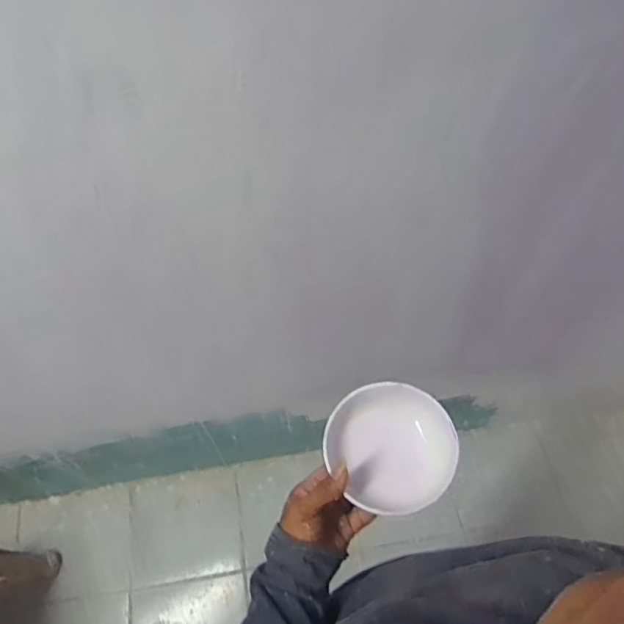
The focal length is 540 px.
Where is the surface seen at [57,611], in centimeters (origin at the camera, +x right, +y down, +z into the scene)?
(-66.9, 78.8, 140.7)

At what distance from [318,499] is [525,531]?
129.8 cm

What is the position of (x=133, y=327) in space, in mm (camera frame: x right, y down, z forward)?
(-370, 31, 1113)

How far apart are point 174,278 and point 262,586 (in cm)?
64.9

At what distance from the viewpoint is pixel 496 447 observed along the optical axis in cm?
163.7

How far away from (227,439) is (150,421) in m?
0.188

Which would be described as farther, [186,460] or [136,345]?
[186,460]

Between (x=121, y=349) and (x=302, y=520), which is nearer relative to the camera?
(x=302, y=520)

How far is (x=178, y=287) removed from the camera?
1.051 meters

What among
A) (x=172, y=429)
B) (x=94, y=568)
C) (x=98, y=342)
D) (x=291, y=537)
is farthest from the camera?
(x=94, y=568)

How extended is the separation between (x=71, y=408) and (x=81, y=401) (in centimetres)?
3.3

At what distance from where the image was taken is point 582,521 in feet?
5.117

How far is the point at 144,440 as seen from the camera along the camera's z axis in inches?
50.70

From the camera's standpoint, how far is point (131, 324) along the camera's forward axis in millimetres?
1112

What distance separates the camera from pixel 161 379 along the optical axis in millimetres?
1193

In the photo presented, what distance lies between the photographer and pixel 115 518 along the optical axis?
1.526 m

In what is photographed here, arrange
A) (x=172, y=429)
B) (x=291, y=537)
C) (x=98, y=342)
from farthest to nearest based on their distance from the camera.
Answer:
(x=172, y=429)
(x=98, y=342)
(x=291, y=537)

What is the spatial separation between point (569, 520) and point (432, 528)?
1.346ft

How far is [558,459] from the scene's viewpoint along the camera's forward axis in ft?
5.240

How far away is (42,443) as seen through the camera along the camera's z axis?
1.245 metres

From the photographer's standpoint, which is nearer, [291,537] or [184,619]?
[291,537]

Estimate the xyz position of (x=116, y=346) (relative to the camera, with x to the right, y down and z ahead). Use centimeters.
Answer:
(-41.6, 7.4, 113.8)
